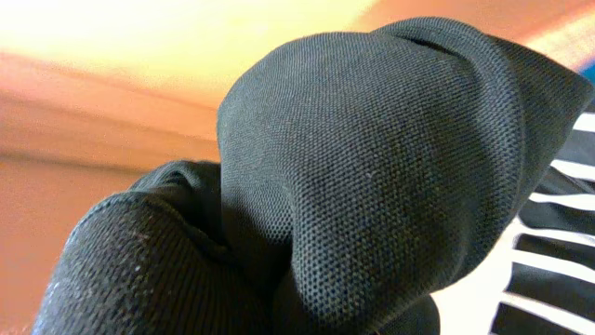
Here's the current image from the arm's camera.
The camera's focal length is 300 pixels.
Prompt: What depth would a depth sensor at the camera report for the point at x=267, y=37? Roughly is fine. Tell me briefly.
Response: 11 inches or so.

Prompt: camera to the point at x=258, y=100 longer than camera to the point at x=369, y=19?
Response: no

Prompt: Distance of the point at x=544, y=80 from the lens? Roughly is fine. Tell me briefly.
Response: Around 3 inches.

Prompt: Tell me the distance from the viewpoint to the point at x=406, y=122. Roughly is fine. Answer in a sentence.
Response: The point at x=406, y=122 sits about 3 inches away.

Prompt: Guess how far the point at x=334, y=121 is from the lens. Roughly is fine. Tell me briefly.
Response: Roughly 3 inches from the viewpoint.

